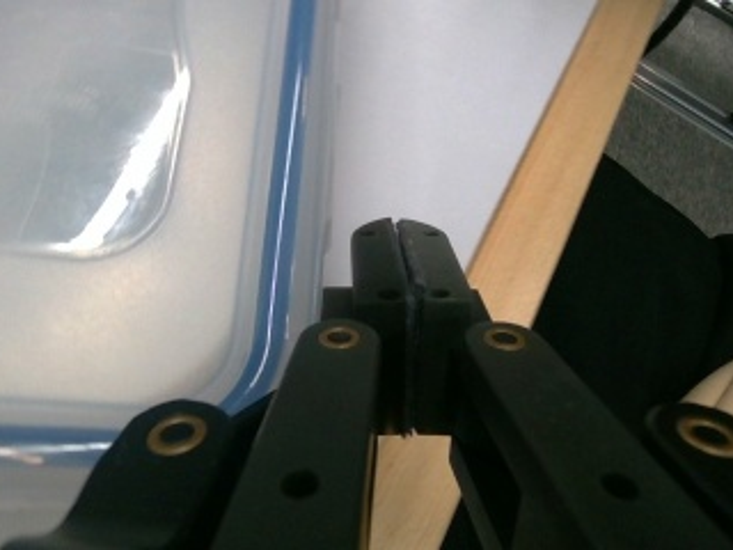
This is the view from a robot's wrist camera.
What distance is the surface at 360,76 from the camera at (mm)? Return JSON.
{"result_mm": 172}
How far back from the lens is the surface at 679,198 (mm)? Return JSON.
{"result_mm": 1111}
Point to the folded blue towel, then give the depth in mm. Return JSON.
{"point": null, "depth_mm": null}
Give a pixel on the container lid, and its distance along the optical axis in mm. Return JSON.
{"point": [46, 173], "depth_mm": 144}
